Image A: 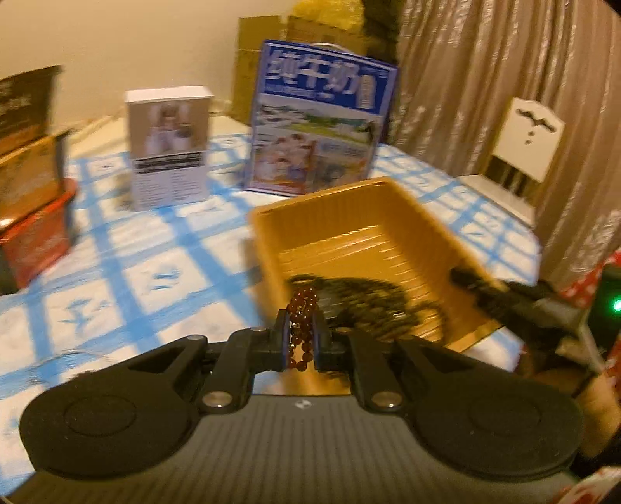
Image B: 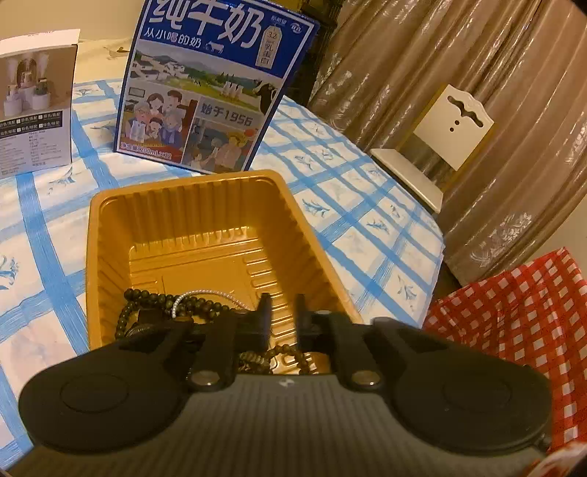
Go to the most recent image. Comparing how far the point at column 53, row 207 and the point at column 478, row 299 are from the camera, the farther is the point at column 478, row 299.
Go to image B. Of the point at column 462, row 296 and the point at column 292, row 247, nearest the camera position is the point at column 292, row 247.
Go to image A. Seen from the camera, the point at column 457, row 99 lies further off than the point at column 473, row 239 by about 2.7 ft.
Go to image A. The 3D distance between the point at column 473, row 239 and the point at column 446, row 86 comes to 4.6 ft.
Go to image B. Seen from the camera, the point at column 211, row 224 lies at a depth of 1.0 ft.
